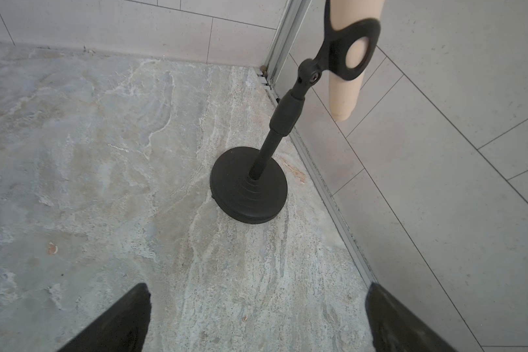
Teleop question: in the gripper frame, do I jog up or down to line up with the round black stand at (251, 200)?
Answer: Down.
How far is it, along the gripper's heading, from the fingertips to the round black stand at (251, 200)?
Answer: About 19.5 cm.
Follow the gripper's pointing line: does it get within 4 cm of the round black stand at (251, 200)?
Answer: No.
